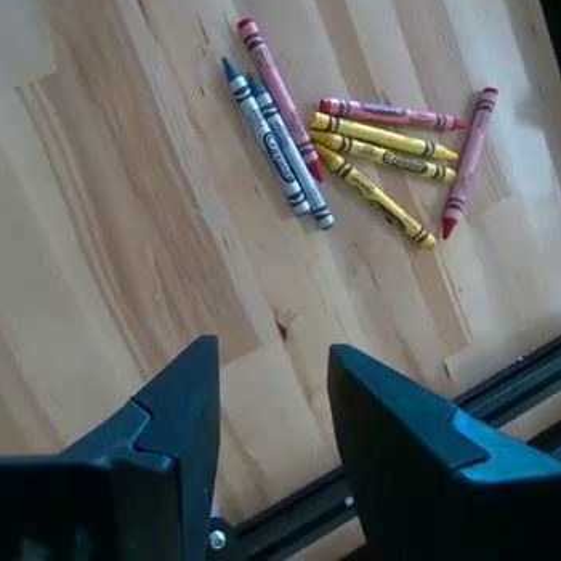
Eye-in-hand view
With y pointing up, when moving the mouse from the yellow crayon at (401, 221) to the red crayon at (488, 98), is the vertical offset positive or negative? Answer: Positive
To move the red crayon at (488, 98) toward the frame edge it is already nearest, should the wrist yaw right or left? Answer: Left
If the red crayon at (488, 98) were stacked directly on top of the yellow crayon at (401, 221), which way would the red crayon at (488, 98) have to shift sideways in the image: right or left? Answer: Left
